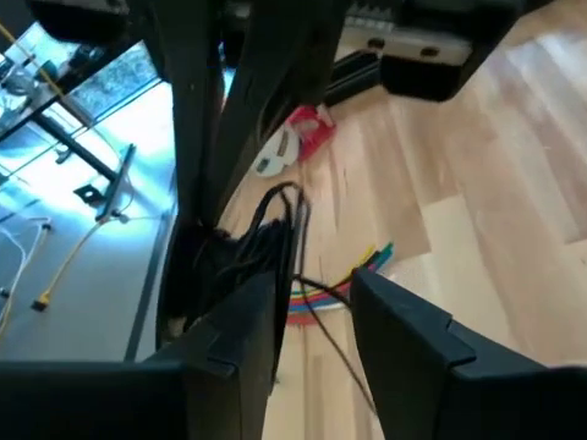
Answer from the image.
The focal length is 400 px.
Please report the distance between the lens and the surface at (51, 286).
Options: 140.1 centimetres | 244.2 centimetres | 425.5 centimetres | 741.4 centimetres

244.2 centimetres

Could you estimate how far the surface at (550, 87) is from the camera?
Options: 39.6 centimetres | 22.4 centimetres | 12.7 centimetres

39.6 centimetres

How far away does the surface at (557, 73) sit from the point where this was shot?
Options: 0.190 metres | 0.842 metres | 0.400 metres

0.400 metres

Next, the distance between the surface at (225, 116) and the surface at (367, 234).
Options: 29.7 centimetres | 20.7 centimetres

29.7 centimetres

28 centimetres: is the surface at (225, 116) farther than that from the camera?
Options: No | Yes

No

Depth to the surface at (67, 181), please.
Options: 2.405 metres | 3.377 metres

3.377 metres

